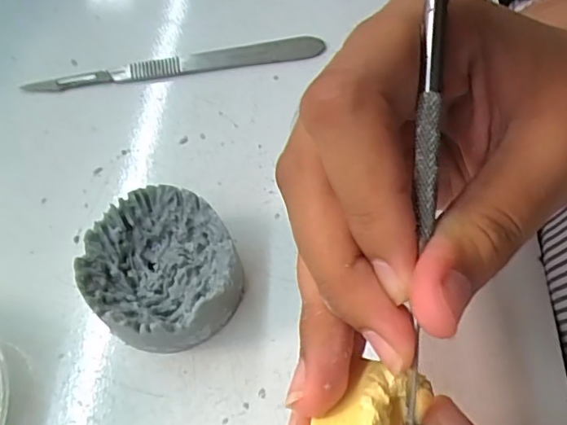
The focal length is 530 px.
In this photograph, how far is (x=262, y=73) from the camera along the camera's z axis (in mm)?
245

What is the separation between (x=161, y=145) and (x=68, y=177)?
0.041 m

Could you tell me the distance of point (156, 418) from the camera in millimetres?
173

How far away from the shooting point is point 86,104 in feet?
0.783

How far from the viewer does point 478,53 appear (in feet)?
0.393

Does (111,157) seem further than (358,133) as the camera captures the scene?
Yes

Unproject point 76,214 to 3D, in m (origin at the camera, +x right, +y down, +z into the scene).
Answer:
(-0.083, 0.001, 0.211)

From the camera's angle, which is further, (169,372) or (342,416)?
(169,372)

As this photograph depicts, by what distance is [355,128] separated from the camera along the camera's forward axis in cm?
9.9

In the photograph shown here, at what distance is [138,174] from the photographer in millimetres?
220

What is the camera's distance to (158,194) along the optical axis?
0.184 metres

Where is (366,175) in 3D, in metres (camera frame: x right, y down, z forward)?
(0.016, -0.007, 0.101)

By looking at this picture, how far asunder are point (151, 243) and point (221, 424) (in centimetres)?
6.7

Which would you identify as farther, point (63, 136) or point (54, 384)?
point (63, 136)

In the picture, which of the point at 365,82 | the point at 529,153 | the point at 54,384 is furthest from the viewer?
the point at 54,384

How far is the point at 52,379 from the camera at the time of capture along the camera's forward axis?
180 millimetres

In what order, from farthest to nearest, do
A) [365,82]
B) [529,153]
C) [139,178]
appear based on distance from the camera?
1. [139,178]
2. [529,153]
3. [365,82]

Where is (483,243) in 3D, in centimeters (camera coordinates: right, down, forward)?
(4.1, 0.6, 10.9)

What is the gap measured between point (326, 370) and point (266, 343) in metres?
0.074

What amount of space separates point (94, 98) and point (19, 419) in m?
0.137

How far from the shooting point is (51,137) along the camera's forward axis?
0.231m

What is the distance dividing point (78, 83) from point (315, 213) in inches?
6.79

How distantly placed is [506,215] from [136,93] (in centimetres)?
18.0
